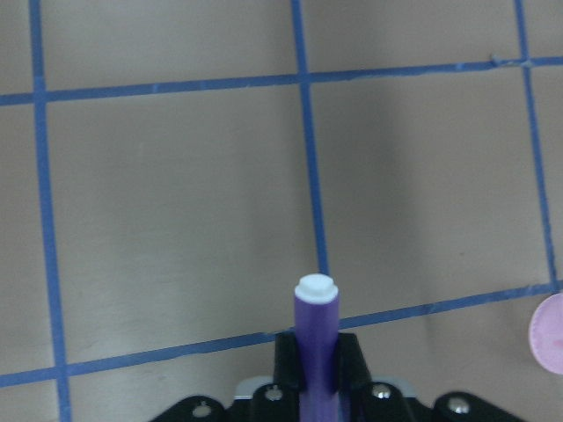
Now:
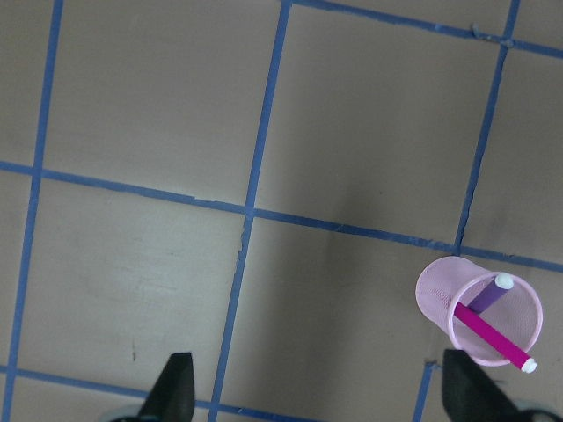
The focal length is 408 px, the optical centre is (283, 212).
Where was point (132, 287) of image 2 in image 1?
out of view
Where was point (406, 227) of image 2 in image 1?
[500, 281]
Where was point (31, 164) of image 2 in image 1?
[51, 365]
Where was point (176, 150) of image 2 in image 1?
[228, 285]
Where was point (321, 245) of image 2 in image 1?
[421, 334]
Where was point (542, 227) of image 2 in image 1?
out of view
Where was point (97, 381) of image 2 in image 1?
out of view
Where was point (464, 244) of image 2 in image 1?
[559, 278]
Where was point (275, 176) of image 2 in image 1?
[348, 275]
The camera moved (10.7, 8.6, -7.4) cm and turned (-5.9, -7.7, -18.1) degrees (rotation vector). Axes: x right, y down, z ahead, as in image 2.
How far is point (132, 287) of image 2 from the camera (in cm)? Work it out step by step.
Same point in image 1: out of view, so can't triangulate
Depth ≈ 47.0 cm
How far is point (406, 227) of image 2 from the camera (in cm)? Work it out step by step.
Same point in image 1: (500, 281)
Lens distortion: small
Corrected for the turn = (500, 281) rotated by (5.9, 7.7, 18.1) degrees = (541, 319)
Disparity in x = 541 - 406 = 135 px
Pixels from centre = 541 - 283 = 258 px
Depth = (focal length * move right - pixels from centre * move ahead) / disparity = (408 * 10.7 - 258 * (-7.4)) / 135 = (4365.6 - (-1909.2)) / 135 = 6274.8 / 135 = 46.5 cm
